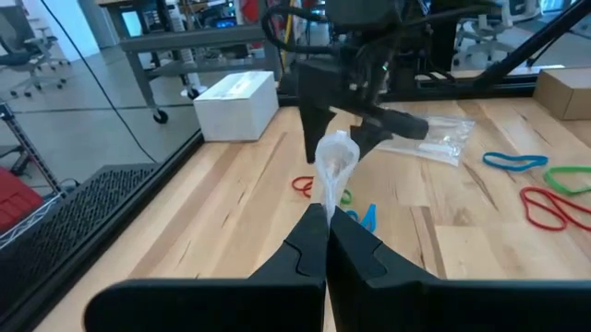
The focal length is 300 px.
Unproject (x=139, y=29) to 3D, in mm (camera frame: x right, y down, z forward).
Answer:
(-1424, -1255, 2671)

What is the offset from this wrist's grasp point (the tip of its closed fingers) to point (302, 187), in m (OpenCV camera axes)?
(-0.004, 0.006, 0.290)

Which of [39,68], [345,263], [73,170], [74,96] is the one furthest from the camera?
[39,68]

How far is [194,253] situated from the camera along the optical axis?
1.058 feet

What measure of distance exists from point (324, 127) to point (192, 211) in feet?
0.657

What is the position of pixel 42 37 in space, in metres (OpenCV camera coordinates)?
(-3.894, -2.013, 4.522)

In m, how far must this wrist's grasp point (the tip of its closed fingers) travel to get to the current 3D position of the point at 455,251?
0.231

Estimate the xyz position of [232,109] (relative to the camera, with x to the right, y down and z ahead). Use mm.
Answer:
(-110, -100, 502)

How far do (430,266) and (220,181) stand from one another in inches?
11.65

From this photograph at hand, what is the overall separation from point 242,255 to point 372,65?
23.3cm

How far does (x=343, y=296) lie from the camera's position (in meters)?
0.076

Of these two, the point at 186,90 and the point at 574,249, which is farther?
the point at 186,90

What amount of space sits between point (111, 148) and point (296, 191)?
2.496m

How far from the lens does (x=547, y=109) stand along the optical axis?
0.499 meters

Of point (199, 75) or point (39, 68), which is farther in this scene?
point (39, 68)

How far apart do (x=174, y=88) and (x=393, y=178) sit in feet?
12.252

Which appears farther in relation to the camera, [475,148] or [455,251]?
[475,148]

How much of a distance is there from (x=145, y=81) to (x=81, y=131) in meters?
0.856

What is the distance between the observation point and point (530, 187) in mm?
343

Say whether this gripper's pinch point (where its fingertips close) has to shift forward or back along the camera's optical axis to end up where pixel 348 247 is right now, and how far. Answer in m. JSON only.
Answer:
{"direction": "back", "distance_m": 0.037}

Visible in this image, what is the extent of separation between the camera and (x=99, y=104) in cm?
341.6

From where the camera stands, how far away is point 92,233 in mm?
341

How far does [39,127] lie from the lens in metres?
3.007

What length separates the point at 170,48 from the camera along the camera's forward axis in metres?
2.383

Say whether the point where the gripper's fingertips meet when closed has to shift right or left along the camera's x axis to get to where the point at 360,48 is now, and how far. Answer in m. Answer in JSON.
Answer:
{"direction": "right", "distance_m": 0.051}

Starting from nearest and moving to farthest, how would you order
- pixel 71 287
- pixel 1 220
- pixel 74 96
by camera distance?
pixel 71 287 → pixel 1 220 → pixel 74 96

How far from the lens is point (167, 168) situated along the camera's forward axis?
0.455m
